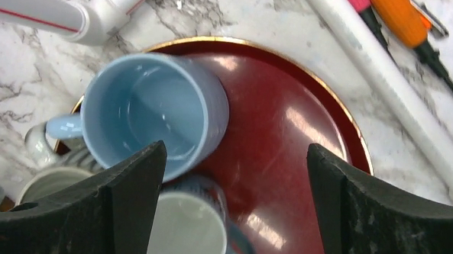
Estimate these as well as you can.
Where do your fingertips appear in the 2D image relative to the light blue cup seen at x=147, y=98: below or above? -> below
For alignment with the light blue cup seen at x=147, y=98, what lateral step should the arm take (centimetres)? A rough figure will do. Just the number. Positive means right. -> -9
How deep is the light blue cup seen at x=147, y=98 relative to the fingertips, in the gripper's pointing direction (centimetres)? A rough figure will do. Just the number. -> 11
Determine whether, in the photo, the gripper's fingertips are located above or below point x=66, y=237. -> above
